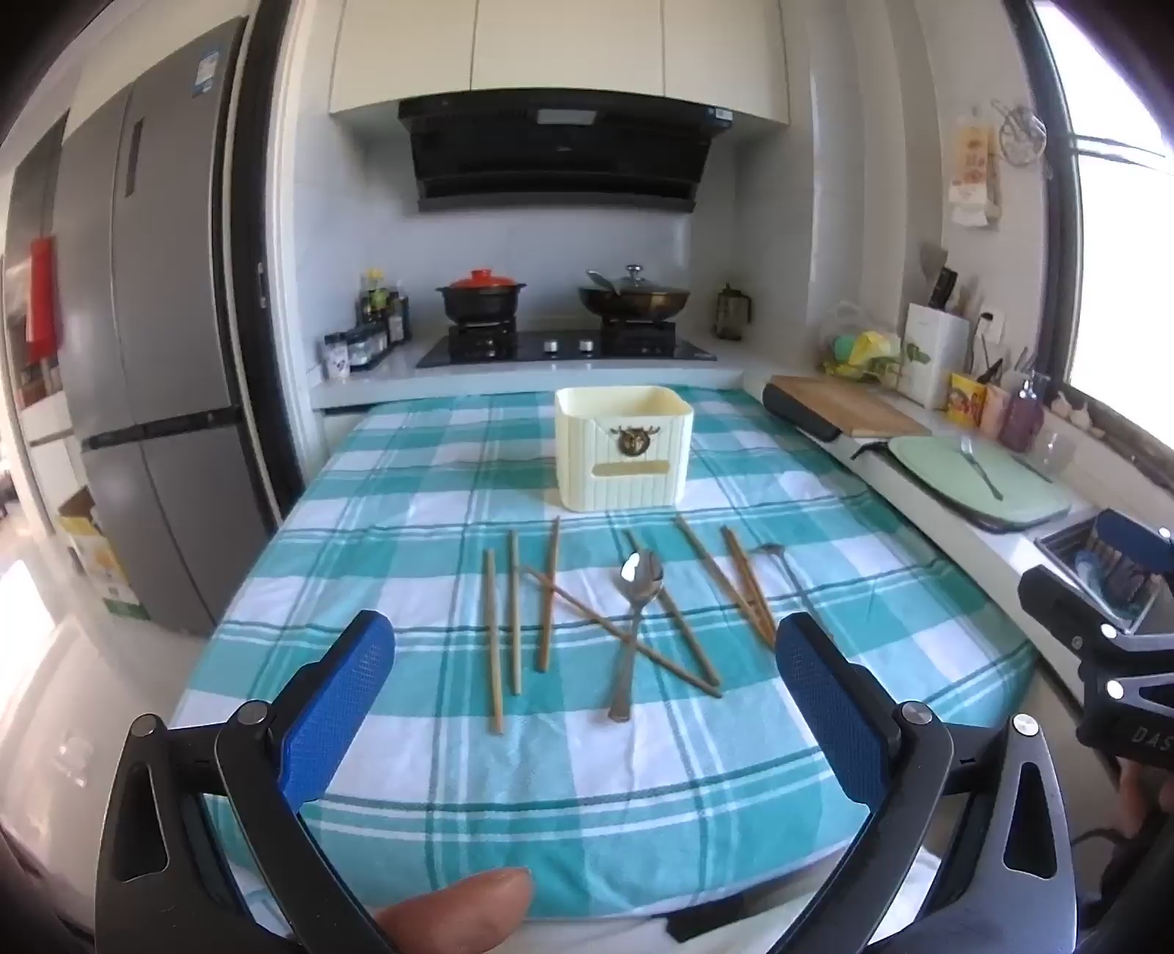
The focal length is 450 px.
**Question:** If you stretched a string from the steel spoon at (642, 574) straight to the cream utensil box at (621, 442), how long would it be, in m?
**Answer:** 0.165 meters

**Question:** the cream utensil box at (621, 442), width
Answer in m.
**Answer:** 0.161 meters

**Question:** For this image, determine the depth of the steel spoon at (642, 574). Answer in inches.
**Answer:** 17.0 inches

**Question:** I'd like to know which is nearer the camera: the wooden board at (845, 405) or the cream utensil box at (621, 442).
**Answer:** the cream utensil box

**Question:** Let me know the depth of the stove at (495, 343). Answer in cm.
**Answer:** 114.8 centimeters

